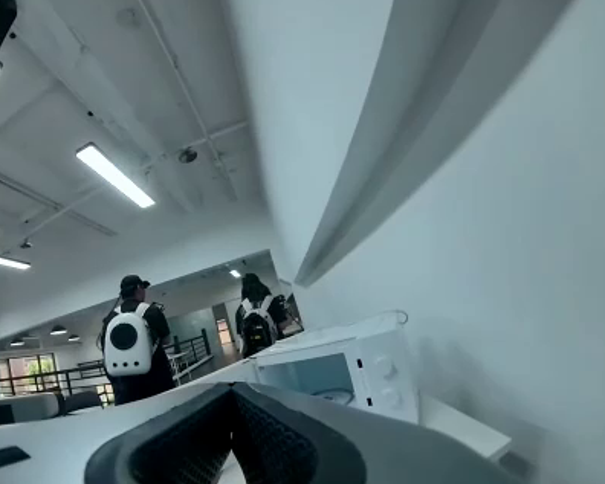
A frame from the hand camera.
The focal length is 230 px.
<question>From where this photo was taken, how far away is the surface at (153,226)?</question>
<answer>~3.61 m</answer>
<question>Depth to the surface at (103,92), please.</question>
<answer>~1.44 m</answer>
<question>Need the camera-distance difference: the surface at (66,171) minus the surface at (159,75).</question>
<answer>~0.29 m</answer>
